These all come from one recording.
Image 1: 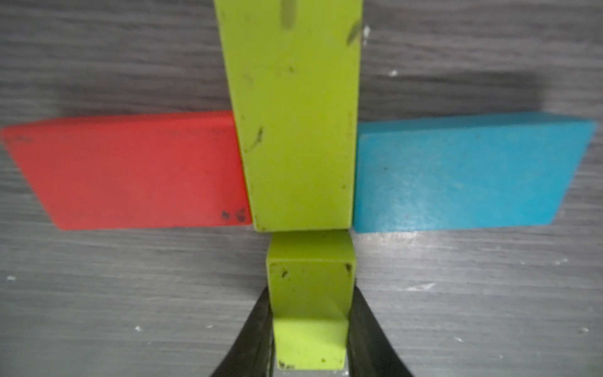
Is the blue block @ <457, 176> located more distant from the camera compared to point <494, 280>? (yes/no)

no

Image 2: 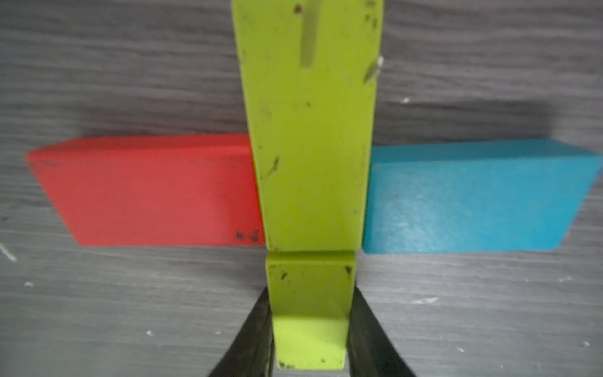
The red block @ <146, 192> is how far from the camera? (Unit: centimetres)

5.9 cm

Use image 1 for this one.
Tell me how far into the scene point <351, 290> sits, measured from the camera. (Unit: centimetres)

7.3 cm

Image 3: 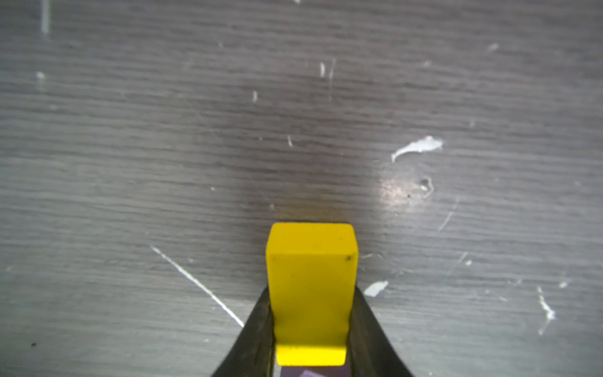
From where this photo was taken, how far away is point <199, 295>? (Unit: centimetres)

9.8 cm

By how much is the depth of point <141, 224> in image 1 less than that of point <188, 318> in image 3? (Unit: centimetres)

4.1 cm

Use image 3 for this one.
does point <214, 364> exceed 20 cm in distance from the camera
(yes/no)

no

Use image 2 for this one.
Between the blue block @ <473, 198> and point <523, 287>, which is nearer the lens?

the blue block @ <473, 198>

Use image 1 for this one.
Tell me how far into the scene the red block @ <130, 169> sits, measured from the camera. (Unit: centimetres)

5.7 cm

